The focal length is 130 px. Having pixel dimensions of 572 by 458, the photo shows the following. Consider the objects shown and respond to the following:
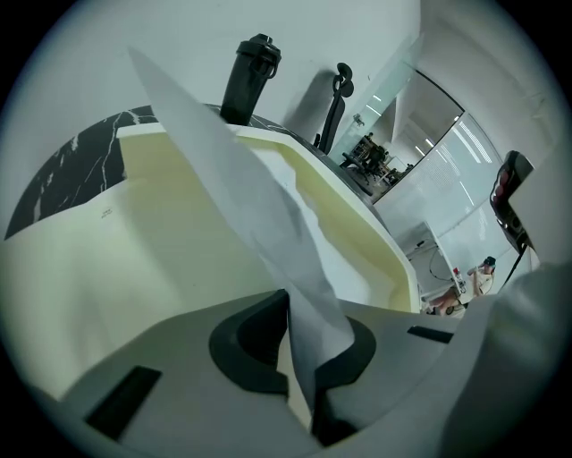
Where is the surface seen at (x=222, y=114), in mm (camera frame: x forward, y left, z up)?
(231, 146, 255)

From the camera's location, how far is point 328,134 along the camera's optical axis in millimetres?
696

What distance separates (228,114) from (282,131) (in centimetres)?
25.0

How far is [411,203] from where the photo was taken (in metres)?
1.86

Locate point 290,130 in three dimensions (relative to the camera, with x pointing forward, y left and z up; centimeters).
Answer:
(89.7, -2.9, 74.5)

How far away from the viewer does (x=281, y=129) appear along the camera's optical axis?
43.4cm

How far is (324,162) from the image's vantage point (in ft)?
1.38

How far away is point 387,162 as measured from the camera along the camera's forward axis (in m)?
3.70

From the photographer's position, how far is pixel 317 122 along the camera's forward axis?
3.296 ft

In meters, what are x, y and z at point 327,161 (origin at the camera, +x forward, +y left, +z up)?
(0.442, -0.144, 0.237)

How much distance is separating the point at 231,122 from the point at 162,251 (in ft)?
1.01

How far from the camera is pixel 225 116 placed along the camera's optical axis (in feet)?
0.77

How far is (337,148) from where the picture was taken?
1.46 metres

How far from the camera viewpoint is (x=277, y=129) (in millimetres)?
415
